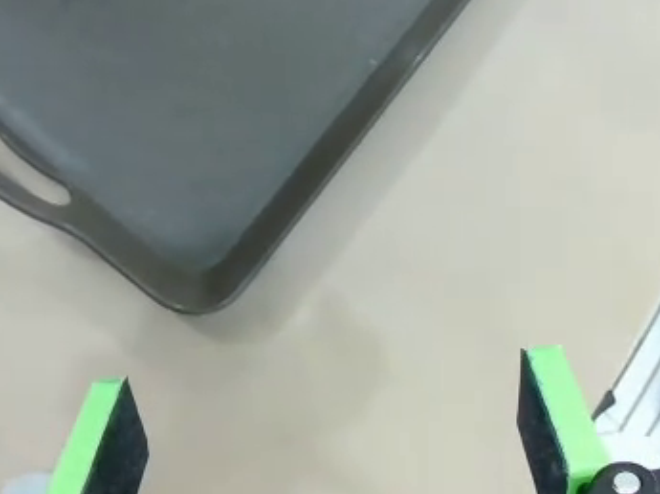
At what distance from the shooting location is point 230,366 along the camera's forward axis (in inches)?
14.80

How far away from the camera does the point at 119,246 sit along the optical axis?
1.161ft

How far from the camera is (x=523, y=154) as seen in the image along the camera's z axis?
418mm

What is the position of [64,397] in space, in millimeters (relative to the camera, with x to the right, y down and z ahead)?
(-144, 85, 358)

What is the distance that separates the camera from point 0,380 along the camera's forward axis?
0.351 m

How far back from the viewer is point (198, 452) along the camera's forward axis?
1.210 feet

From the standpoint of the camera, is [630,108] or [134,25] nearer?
[134,25]

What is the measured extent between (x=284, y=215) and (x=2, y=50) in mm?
192

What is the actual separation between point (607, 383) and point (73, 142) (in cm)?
35.7

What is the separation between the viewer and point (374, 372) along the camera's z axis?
39.0 centimetres

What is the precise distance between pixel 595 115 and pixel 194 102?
0.258 metres

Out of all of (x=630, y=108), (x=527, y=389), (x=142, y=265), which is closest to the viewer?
(x=527, y=389)

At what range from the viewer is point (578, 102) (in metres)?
0.429

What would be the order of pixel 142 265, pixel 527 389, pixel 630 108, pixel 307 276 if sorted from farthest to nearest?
1. pixel 630 108
2. pixel 307 276
3. pixel 142 265
4. pixel 527 389

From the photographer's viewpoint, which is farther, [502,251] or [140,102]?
[502,251]

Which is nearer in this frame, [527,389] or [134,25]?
[527,389]

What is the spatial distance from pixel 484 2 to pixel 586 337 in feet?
0.728

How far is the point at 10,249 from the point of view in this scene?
358 millimetres

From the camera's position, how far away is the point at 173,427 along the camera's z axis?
0.367m

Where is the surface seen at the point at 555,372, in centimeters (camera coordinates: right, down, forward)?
(4.3, 2.4, 12.8)

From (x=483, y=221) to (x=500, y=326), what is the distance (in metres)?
0.064

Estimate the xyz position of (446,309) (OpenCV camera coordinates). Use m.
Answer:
(0.068, 0.037, 0.401)

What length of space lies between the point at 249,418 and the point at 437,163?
0.597 ft
